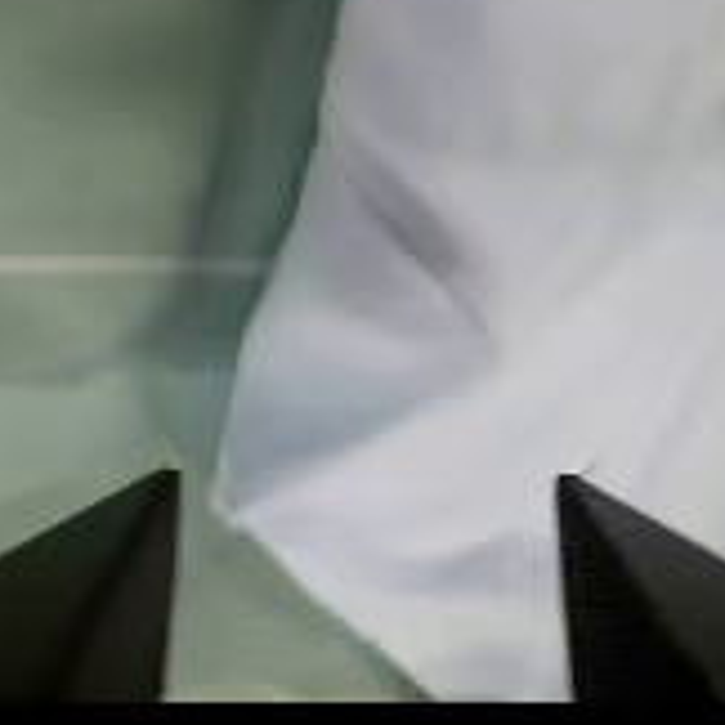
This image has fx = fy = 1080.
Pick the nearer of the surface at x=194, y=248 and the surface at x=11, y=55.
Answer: the surface at x=11, y=55
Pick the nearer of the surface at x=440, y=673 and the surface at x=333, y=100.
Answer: the surface at x=333, y=100
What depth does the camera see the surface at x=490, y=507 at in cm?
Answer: 22.9 cm
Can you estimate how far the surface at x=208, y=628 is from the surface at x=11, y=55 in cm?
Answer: 12.7 cm
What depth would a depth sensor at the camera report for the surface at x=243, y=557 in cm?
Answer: 21.7 cm
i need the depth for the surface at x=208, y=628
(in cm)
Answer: 22.4 cm
